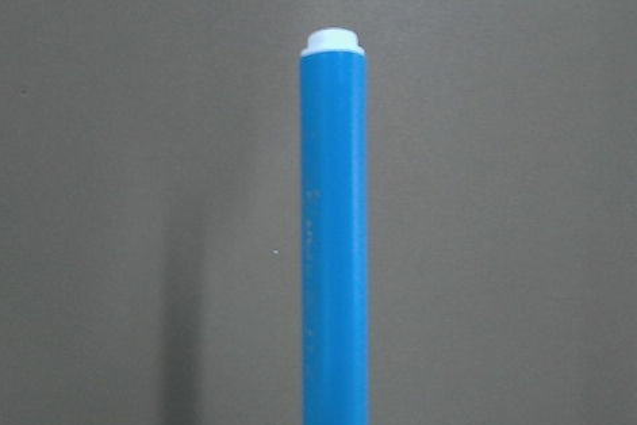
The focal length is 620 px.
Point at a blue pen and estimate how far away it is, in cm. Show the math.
Location: (332, 60)
Edge pixels: (303, 258), (365, 257)
Size in the image = √((365 - 303)² + (258 - 257)²) = 62 px
Physical size ≈ 1.4 cm
Distance from the camera = focal length × physical size / size in the image = 620 × 1.4 / 62 = 14.0 cm
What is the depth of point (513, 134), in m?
0.278
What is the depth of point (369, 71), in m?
0.273
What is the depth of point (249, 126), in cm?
26.7
